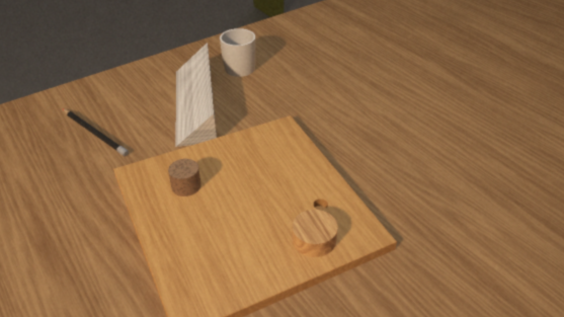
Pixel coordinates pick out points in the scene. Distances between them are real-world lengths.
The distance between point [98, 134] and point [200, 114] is 11.4 centimeters.
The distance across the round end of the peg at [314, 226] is 3.9 centimeters.
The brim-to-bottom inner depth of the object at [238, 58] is 4.4 centimeters.
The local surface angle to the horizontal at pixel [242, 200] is 0 deg.
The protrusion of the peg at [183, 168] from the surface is 2.3 centimeters.
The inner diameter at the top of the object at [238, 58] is 4.1 centimeters.
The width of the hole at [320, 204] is 1.4 centimeters.
